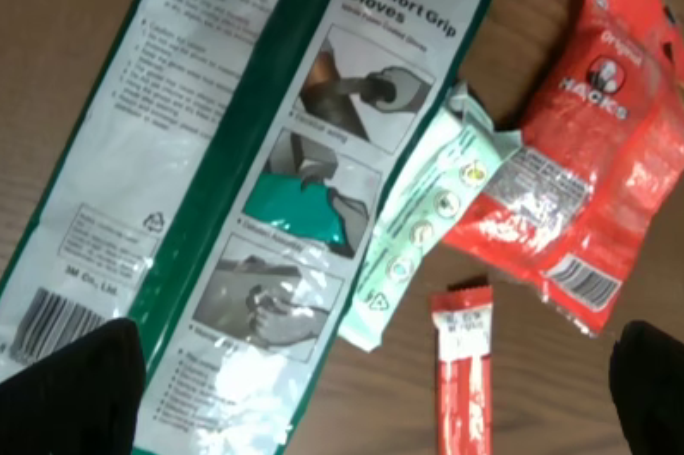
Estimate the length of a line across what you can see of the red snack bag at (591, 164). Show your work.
Physical size ≈ 15.2 cm
Endpoints: (522, 278), (676, 28)
Apparent size = √((676 - 522)² + (278 - 28)²) = 294 px
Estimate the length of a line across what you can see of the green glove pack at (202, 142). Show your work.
Physical size ≈ 12.6 cm
Endpoints: (94, 91), (371, 223)
Apparent size = √((371 - 94)² + (223 - 91)²) = 307 px
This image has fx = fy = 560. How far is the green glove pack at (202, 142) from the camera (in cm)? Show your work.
Depth = focal length × physical size / apparent size = 560 × 12.6 / 307 = 23.0 cm
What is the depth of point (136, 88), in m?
0.228
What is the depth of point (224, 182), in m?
0.228
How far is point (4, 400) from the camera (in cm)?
6.7
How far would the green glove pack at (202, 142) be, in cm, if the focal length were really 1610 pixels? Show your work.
Depth = focal length × physical size / apparent size = 1610 × 12.6 / 307 = 66.1 cm
